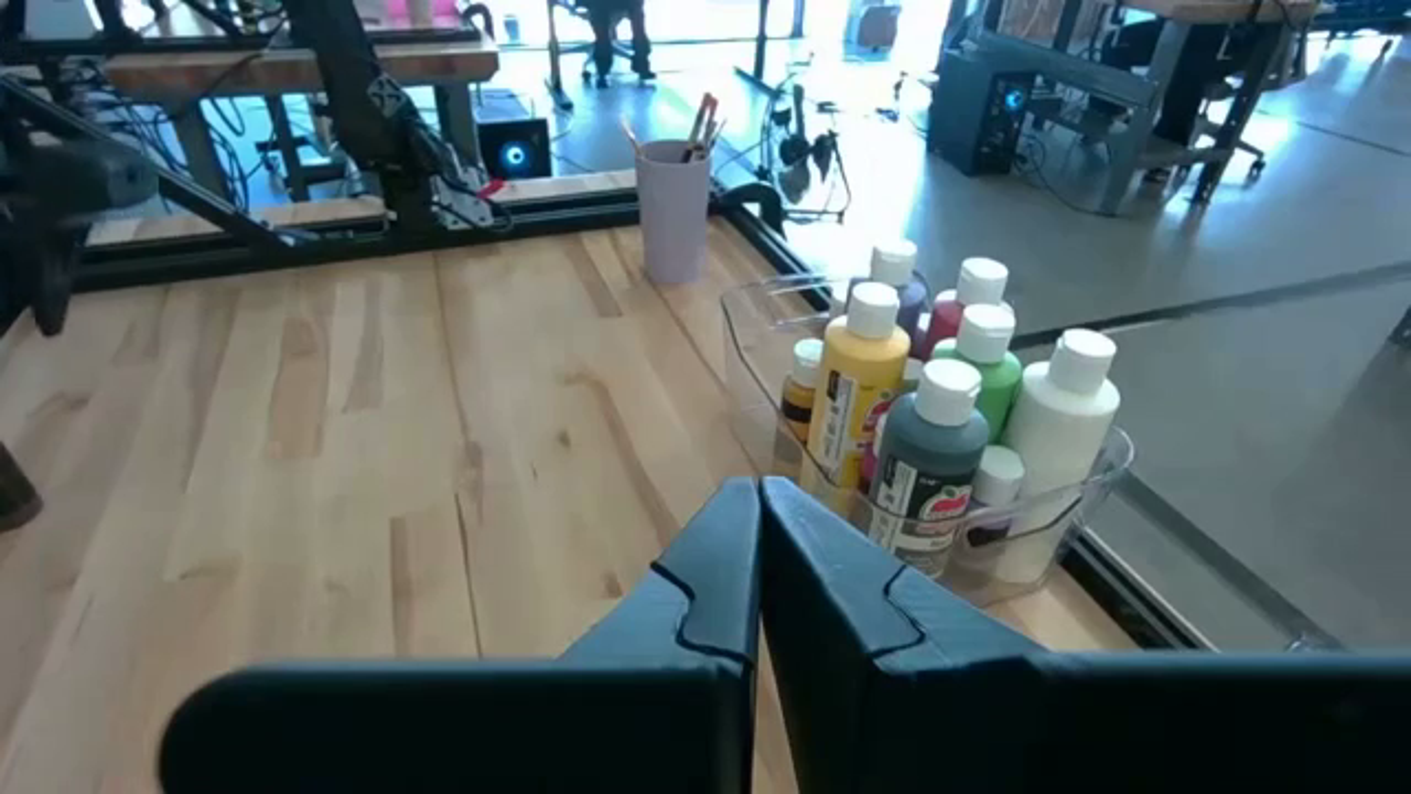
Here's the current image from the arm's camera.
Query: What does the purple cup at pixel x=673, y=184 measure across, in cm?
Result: I'd put it at 6.6 cm.
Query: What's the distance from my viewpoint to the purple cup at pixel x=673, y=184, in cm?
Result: Looks like 68.4 cm.
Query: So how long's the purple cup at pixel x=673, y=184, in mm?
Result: It's about 143 mm long.
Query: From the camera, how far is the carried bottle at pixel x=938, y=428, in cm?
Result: Roughly 34.1 cm from the viewpoint.
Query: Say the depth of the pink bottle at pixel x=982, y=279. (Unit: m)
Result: Looks like 0.419 m.
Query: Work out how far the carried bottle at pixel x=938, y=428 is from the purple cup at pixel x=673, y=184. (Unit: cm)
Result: About 42.8 cm apart.
